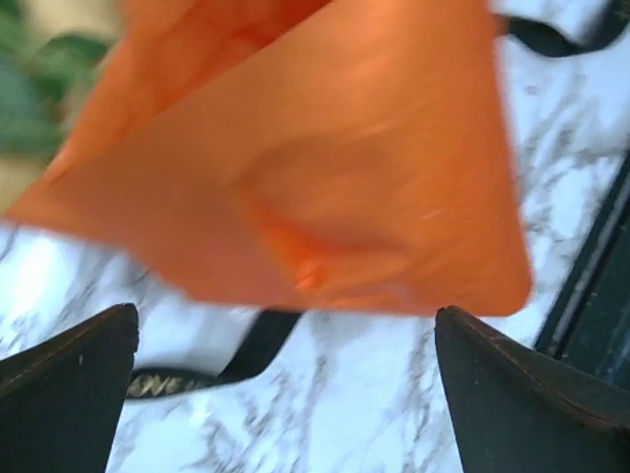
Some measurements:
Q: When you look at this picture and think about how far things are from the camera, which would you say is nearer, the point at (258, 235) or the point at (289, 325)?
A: The point at (258, 235).
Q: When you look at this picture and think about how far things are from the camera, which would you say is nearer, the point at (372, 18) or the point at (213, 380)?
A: The point at (372, 18).
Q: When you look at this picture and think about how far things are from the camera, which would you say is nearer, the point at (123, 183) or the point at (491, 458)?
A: The point at (491, 458).
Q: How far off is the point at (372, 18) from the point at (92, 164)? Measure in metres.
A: Approx. 0.125 m.
